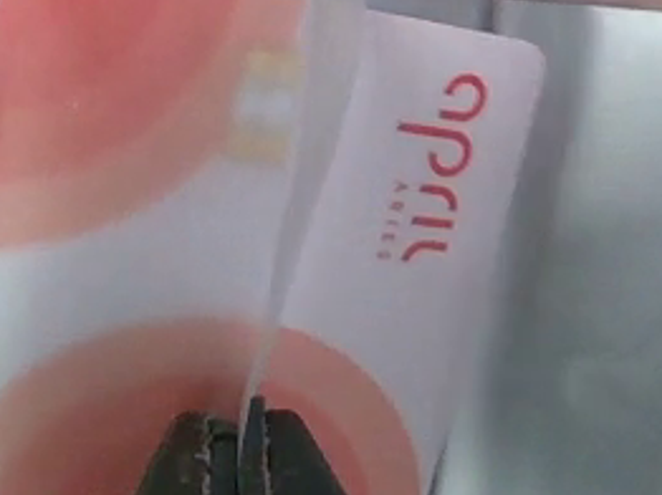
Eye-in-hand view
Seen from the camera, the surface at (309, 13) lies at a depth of 3.3 in.
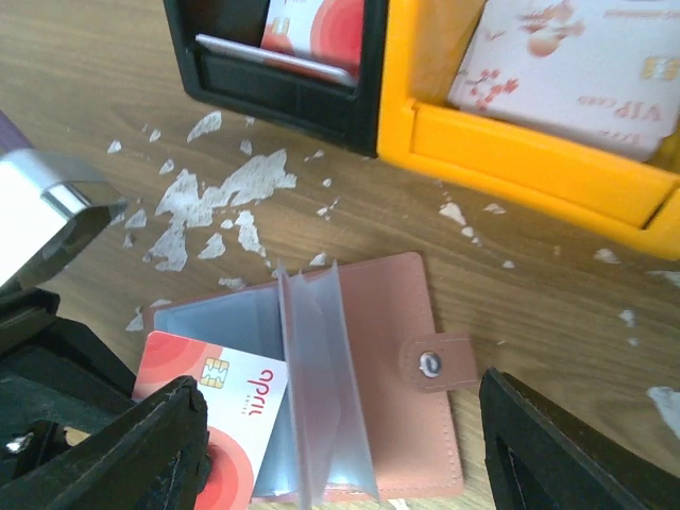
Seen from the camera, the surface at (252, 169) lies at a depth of 9.5 in.
